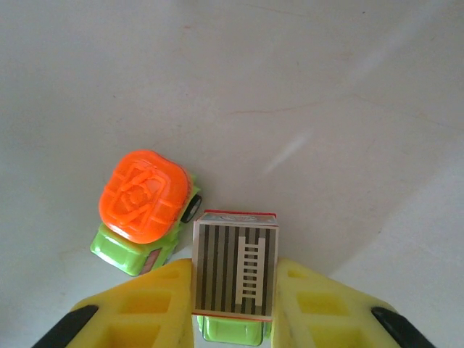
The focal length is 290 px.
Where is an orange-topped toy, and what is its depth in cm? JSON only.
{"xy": [148, 196], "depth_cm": 8.9}
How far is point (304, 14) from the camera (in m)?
0.12
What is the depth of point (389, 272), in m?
0.11
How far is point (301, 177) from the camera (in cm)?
11.9
